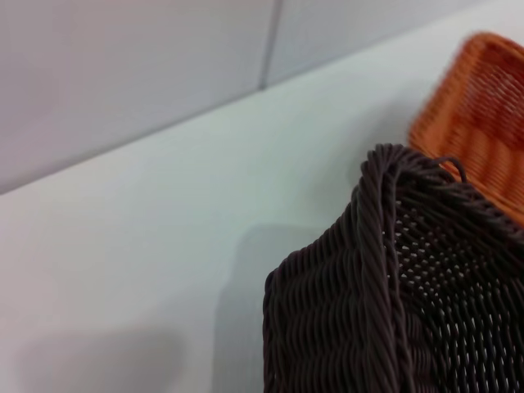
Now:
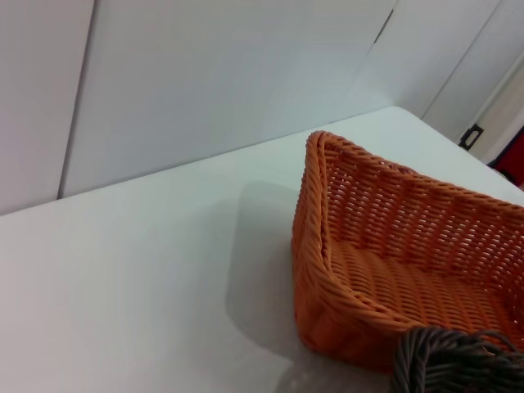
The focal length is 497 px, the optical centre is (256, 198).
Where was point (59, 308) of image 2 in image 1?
[269, 170]
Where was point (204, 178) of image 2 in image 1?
[366, 65]
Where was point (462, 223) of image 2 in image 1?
out of view
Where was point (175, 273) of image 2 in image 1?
[346, 145]
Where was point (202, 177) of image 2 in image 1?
[364, 65]
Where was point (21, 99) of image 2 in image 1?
[235, 24]
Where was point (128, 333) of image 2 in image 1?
[316, 186]
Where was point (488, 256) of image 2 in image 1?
out of view
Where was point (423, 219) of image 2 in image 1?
out of view
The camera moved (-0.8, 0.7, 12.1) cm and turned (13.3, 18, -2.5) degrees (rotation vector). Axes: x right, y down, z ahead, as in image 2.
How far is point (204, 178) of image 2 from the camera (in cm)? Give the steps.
Match in image 1: (366, 65)
Lens distortion: small
Corrected for the turn = (366, 65) rotated by (-13.3, -18, 2.5) degrees = (209, 187)
Parallax in y = 187 - 178 = 9 px, too small to triangulate
Estimated depth ≈ 47.9 cm
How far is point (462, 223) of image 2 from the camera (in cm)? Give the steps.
Match in image 1: out of view, so can't triangulate
Estimated depth ≈ 47.6 cm
